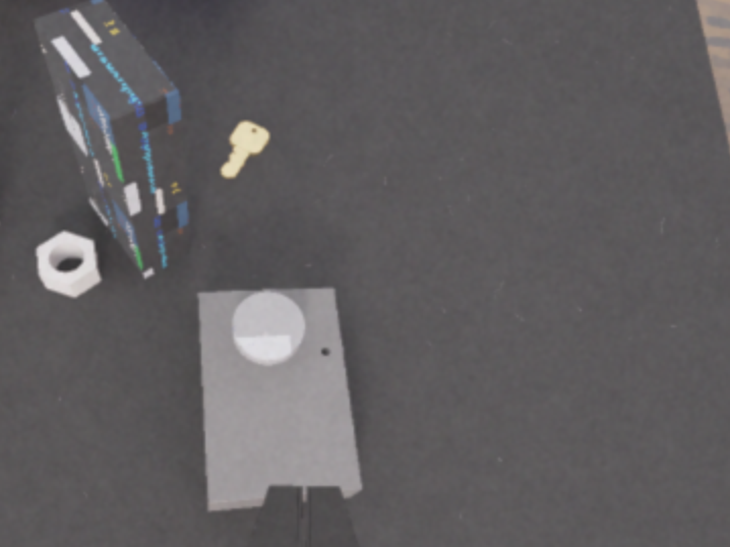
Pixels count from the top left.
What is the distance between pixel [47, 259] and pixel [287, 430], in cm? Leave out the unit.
14.3
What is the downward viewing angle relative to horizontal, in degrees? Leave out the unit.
58
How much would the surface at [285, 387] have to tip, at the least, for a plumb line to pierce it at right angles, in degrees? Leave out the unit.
0
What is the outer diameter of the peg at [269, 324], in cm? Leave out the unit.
3.2
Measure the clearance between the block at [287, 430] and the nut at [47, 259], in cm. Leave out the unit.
5.3
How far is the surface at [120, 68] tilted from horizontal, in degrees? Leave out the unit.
0
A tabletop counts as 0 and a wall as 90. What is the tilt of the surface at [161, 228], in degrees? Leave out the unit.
90
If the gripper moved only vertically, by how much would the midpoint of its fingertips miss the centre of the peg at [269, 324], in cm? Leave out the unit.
9.4
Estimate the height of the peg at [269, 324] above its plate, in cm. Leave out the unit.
0.9
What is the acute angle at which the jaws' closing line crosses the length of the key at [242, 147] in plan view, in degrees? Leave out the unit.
66
